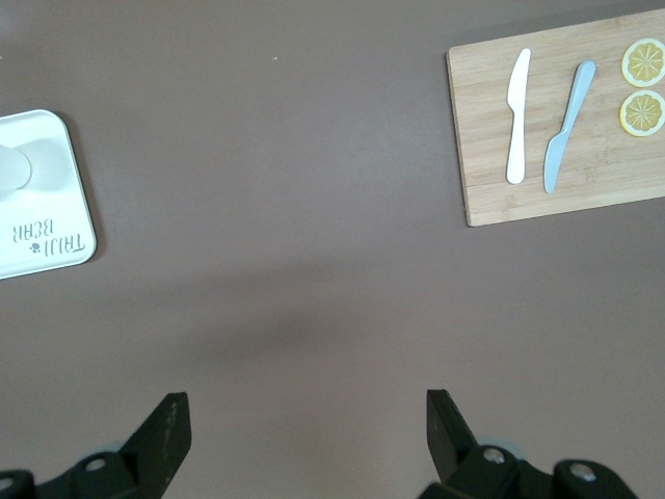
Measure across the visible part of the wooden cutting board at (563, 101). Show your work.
Real span: about 24.0 cm
Edges: (552, 29), (581, 209)
Span in pixels = sqrt((581 - 552)^2 + (209 - 29)^2) = 182 px
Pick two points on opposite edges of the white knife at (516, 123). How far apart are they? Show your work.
Real span: about 16.8 cm
Edges: (514, 183), (519, 54)
Span in pixels = sqrt((519 - 514)^2 + (183 - 54)^2) = 129 px
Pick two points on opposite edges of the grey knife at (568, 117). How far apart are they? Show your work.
Real span: about 17.0 cm
Edges: (544, 187), (588, 60)
Span in pixels = sqrt((588 - 544)^2 + (187 - 60)^2) = 134 px
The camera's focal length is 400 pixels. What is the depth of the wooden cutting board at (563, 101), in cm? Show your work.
Distance = focal length * real span / span in pixels = 400 * 24.0 / 182 = 52.7 cm
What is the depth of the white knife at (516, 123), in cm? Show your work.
Distance = focal length * real span / span in pixels = 400 * 16.8 / 129 = 52.1 cm
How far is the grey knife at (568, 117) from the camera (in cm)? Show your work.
Distance = focal length * real span / span in pixels = 400 * 17.0 / 134 = 50.7 cm
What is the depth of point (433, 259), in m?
0.571
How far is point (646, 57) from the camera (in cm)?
51.9
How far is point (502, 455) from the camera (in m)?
0.102
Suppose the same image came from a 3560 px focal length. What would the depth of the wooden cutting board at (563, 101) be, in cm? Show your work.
Distance = focal length * real span / span in pixels = 3560 * 24.0 / 182 = 469.5 cm
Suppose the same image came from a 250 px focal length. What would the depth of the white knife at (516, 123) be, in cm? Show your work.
Distance = focal length * real span / span in pixels = 250 * 16.8 / 129 = 32.6 cm
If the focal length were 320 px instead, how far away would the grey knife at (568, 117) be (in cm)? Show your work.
Distance = focal length * real span / span in pixels = 320 * 17.0 / 134 = 40.6 cm
